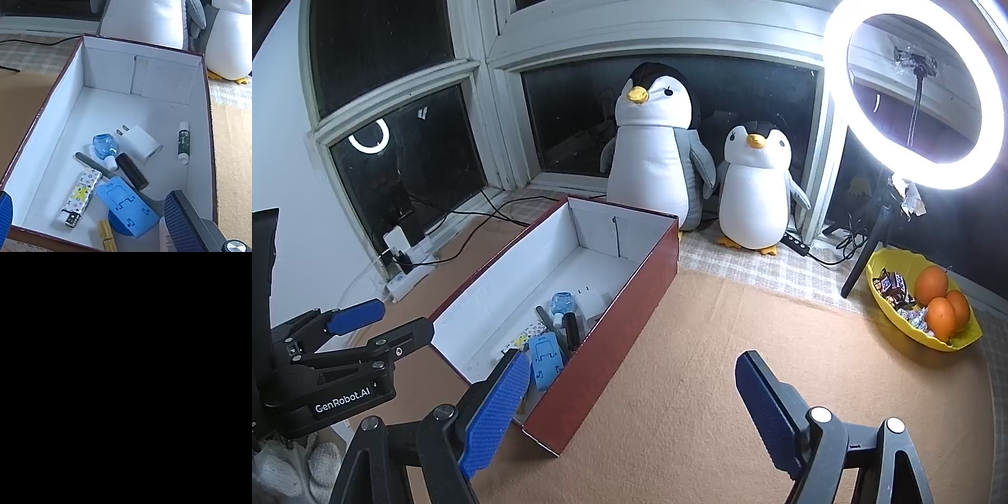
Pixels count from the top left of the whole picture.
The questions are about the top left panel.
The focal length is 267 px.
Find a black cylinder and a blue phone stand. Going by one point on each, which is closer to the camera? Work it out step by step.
Black cylinder: pixel (131, 171), depth ≈ 33.3 cm
Blue phone stand: pixel (127, 210), depth ≈ 28.7 cm
Compare the depths: 28.7 < 33.3
Closer: blue phone stand
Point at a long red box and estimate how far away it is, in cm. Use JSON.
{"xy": [208, 122], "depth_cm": 27.7}
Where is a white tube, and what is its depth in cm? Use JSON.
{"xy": [184, 141], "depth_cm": 36.4}
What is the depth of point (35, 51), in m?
0.557
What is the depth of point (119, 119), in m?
0.414
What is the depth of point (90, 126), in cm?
40.2
